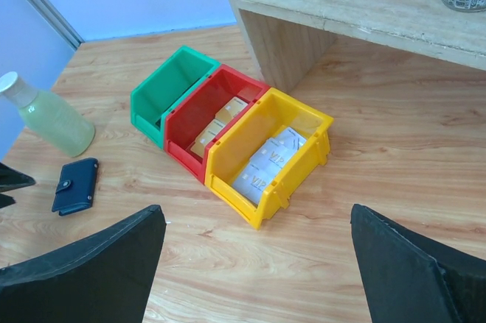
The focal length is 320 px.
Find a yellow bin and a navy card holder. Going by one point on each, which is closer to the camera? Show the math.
Yellow bin: pixel (279, 112), depth ≈ 50.5 cm
Navy card holder: pixel (79, 172), depth ≈ 61.3 cm
Comparison: 50.5 < 61.3
Closer to the camera: yellow bin
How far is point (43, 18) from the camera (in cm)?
86.7
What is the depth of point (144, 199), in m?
0.556
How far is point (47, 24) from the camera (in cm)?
87.9
